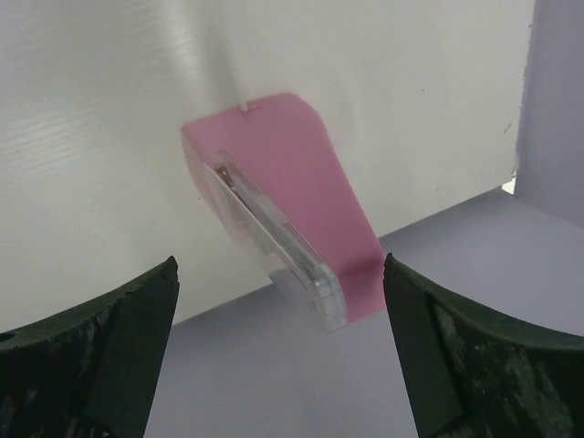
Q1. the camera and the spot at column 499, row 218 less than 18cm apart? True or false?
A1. False

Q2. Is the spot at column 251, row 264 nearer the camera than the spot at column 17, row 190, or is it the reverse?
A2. The spot at column 17, row 190

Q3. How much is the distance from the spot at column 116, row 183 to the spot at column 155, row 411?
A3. About 21.2cm

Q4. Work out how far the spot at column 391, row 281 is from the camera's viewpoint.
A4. About 13.8cm

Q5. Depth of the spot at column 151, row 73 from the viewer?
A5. About 26.7cm

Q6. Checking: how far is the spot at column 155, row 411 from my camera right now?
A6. About 33.0cm

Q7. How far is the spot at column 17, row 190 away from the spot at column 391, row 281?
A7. About 28.8cm

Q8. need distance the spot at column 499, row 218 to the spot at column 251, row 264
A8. About 29.8cm

